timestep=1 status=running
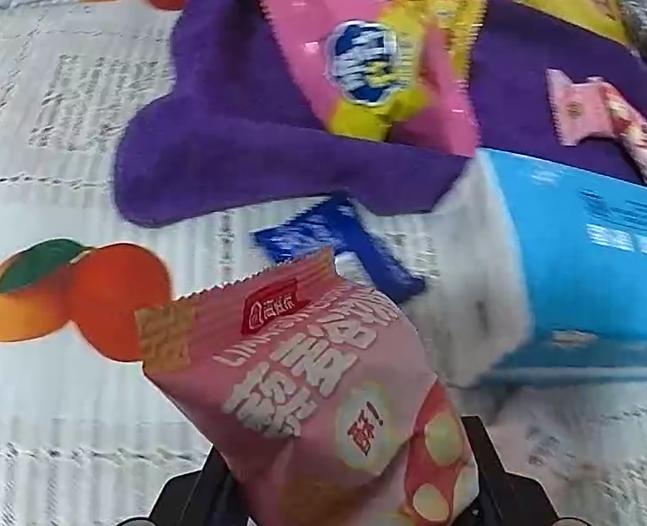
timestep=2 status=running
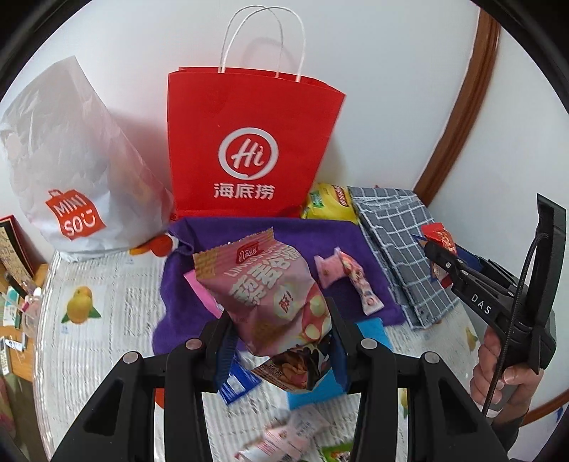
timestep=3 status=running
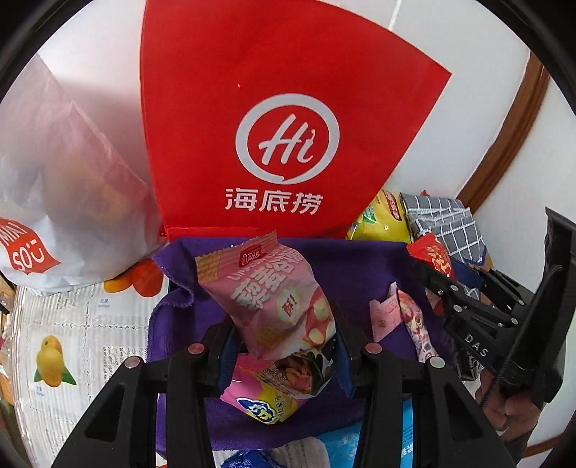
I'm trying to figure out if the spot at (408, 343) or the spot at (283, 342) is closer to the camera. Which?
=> I'd say the spot at (283, 342).
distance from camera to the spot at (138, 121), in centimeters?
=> 19.1 cm, roughly.
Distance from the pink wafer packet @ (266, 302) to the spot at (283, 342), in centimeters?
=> That's roughly 1.8 cm.
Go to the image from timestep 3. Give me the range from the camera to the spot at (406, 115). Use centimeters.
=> Depth: 14.0 cm.
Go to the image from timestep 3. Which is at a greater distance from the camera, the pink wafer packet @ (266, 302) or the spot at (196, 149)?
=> The spot at (196, 149) is deeper.
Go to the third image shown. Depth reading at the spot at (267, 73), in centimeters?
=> Close to 10.8 cm.
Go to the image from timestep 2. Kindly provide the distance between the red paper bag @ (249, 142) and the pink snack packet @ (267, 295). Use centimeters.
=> Straight line: 24.8 cm.
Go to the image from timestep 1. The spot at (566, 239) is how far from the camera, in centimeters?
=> Somewhere near 18.8 cm.
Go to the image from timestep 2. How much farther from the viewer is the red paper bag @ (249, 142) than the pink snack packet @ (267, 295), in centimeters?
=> The red paper bag @ (249, 142) sits 18.5 cm further back.
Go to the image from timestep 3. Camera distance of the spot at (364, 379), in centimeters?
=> The camera is 6.3 cm from the spot at (364, 379).
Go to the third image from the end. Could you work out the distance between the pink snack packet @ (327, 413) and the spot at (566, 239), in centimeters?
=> Best guess: 14.0 cm.
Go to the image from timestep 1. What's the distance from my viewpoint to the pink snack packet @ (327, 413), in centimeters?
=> The pink snack packet @ (327, 413) sits about 8.7 cm away.
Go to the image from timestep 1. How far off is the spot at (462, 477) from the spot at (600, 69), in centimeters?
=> 40.2 cm
